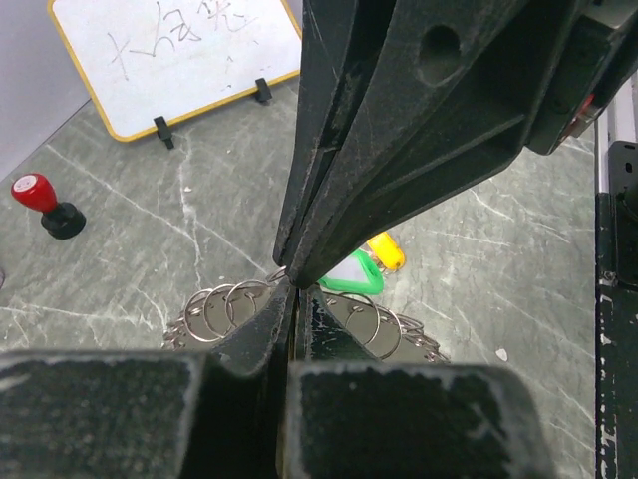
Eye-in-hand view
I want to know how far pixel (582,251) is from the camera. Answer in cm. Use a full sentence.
In this image, the depth of pixel (582,251) is roughly 38.3 centimetres.
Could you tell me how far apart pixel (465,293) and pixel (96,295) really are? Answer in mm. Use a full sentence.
The direct distance between pixel (465,293) and pixel (96,295) works out to 372 millimetres.
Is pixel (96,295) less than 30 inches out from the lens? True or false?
true
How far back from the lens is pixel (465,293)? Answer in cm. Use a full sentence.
From where the picture was taken, pixel (465,293) is about 36.9 centimetres away.
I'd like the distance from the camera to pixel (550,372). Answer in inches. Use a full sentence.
The z-distance from the camera to pixel (550,372) is 12.7 inches.
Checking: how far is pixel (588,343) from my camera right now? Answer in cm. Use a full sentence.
Measured from the camera, pixel (588,343) is 33.3 centimetres away.
